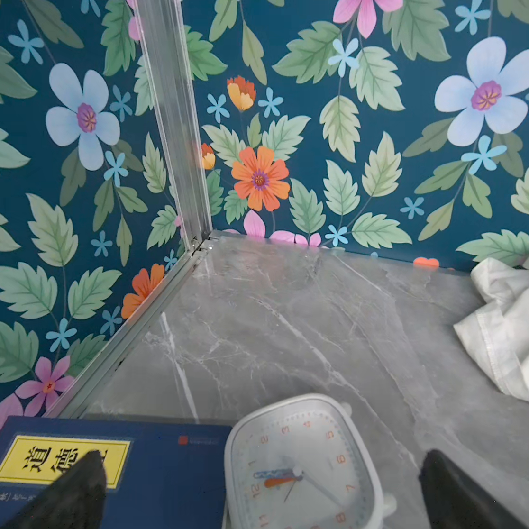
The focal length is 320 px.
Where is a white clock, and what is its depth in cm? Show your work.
Pixel: (307, 504)
Endpoints: (231, 520), (369, 457)
Size in pixels = sqrt((369 - 231)**2 + (520 - 457)**2) = 152 px
Real size ~ 8.8 cm
Depth = focal length * real size / size in pixels = 320 * 8.8 / 152 = 18.5 cm
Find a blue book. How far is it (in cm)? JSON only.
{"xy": [162, 524], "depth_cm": 20.4}
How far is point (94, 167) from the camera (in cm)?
34.5
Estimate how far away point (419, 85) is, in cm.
33.1
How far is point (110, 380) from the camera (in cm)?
30.0
